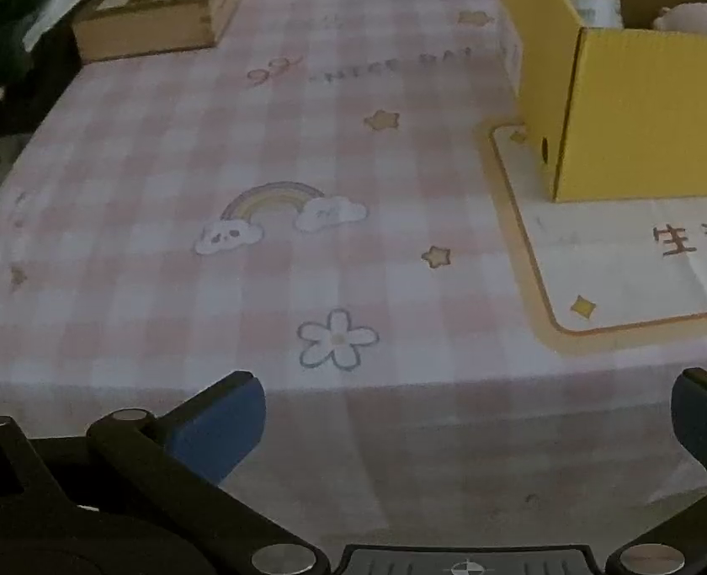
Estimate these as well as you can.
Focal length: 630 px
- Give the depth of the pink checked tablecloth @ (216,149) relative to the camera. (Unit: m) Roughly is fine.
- 0.43 meters.
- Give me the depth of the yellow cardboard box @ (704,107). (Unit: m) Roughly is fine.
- Roughly 0.31 meters.
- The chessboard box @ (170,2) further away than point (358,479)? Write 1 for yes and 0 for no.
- 1
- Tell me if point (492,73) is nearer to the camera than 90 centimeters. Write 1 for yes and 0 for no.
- 1
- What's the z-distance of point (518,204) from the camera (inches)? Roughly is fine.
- Roughly 15 inches.
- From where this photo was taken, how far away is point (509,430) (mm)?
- The camera is 304 millimeters from point (509,430).
